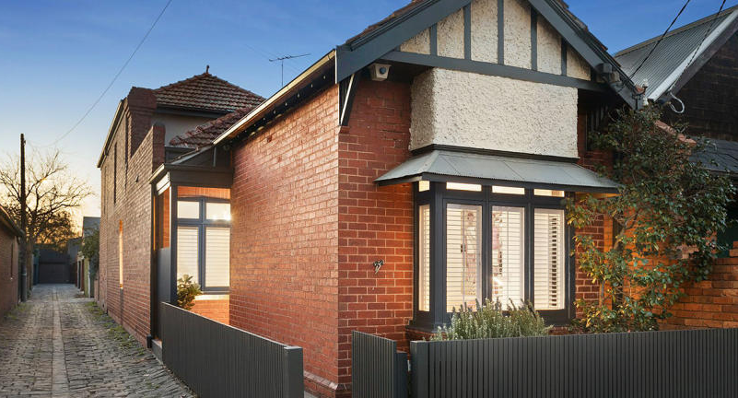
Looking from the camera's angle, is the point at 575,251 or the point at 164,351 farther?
the point at 164,351

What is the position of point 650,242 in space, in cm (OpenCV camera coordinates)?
(341, 53, 820)

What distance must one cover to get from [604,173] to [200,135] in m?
8.42

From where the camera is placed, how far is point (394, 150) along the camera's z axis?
8543 millimetres

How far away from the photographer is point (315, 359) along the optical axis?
8.71 meters

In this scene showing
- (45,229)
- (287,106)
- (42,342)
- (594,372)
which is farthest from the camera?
(45,229)

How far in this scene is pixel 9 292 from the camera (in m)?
25.2

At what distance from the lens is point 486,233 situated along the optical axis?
8.32 metres

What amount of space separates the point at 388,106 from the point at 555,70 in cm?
229

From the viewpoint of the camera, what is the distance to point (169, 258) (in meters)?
12.7

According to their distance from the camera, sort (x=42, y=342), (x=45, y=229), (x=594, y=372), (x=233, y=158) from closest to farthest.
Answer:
(x=594, y=372)
(x=233, y=158)
(x=42, y=342)
(x=45, y=229)

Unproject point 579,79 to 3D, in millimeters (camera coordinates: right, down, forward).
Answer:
(2794, -1580, 9015)

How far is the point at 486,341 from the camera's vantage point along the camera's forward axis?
6047 millimetres

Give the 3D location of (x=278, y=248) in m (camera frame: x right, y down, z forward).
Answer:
(-1.35, 0.74, 10.27)

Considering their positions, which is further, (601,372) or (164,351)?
(164,351)

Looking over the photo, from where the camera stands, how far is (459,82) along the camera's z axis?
326 inches

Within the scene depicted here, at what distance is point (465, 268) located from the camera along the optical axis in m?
8.24

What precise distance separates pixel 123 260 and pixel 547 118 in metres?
14.3

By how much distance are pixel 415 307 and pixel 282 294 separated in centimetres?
250

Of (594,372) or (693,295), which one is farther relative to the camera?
(693,295)

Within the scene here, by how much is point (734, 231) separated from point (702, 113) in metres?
2.11

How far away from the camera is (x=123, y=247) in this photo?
19.6 meters

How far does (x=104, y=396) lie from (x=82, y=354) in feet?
15.9
